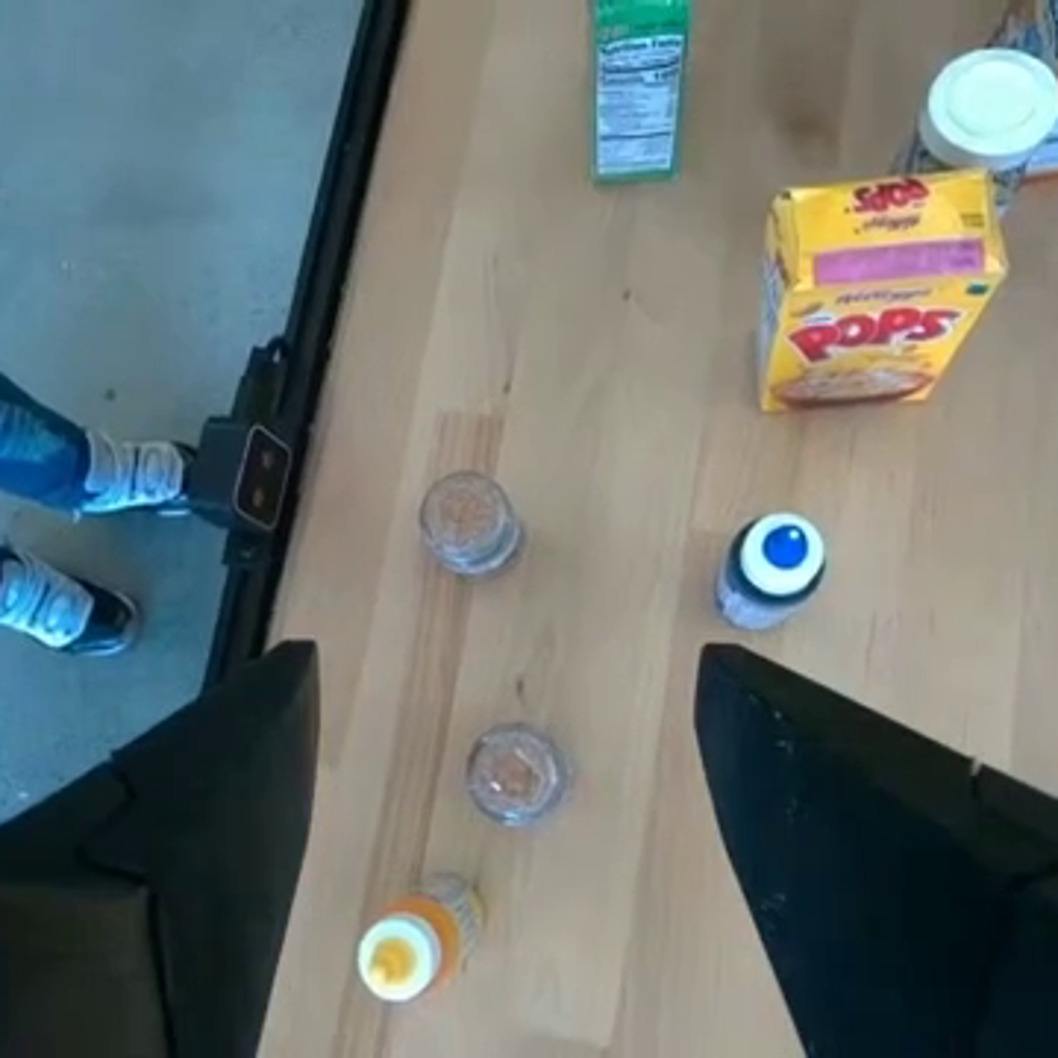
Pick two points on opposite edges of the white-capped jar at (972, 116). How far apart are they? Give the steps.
Actual size ≈ 4.1 cm
Edges: (929, 97), (1036, 146)
Size in the image = √((1036 - 929)² + (146 - 97)²) = 118 px
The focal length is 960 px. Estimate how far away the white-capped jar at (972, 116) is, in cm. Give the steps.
Distance = focal length × actual size / size in the image = 960 × 4.1 / 118 = 33.4 cm
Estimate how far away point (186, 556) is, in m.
1.398
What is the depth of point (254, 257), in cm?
151.2
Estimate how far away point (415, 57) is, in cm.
53.3
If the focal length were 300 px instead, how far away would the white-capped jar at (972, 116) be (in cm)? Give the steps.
Distance = focal length × actual size / size in the image = 300 × 4.1 / 118 = 10.4 cm
